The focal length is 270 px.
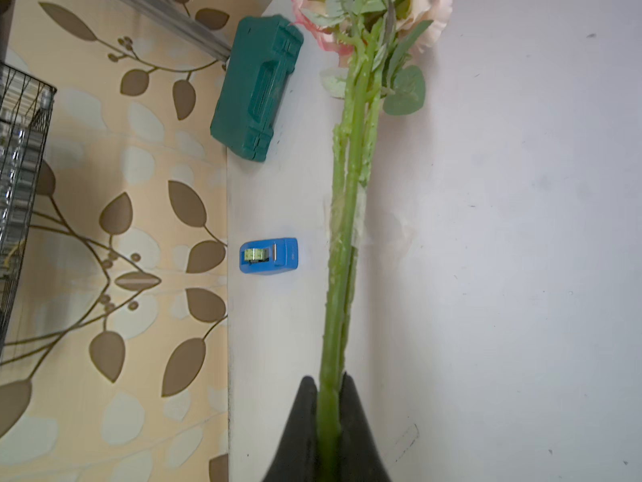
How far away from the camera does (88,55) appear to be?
55.3 cm

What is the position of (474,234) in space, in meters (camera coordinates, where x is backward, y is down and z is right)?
(-0.274, -0.006, 0.159)

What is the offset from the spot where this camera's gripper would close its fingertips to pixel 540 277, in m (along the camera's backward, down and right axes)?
(-0.138, -0.020, 0.192)

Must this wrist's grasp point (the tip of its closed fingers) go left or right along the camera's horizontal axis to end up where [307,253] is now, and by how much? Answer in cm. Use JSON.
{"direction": "left", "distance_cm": 2.4}

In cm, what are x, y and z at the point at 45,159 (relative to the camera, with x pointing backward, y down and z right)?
(-48.0, -13.3, -47.8)

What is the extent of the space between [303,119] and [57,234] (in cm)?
46.5

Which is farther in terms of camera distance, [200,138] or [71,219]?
[200,138]

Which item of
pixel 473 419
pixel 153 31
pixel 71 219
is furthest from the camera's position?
pixel 153 31

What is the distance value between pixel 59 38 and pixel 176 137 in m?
0.237

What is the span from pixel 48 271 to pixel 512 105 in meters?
0.694

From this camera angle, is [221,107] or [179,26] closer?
[221,107]

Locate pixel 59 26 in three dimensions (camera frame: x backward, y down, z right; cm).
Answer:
(-52.8, -38.5, -50.0)

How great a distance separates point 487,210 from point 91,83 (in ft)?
2.413

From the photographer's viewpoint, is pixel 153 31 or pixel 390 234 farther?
pixel 153 31

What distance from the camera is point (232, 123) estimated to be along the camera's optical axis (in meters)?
0.560

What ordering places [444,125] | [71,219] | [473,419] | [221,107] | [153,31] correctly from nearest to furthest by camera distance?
1. [473,419]
2. [444,125]
3. [71,219]
4. [221,107]
5. [153,31]

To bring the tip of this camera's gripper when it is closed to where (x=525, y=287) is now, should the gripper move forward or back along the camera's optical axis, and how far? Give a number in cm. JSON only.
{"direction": "forward", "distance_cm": 14.5}

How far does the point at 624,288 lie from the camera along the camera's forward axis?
197 millimetres

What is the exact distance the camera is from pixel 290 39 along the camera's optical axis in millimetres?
492

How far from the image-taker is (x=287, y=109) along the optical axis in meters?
0.526

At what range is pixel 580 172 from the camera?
220mm

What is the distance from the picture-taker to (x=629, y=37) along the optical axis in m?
0.206

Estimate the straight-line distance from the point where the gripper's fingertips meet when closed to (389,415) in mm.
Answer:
288

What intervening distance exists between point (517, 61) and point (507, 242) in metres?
0.167

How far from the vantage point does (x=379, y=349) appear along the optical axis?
341 millimetres

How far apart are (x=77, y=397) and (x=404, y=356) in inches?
21.20

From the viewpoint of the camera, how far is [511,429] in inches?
9.48
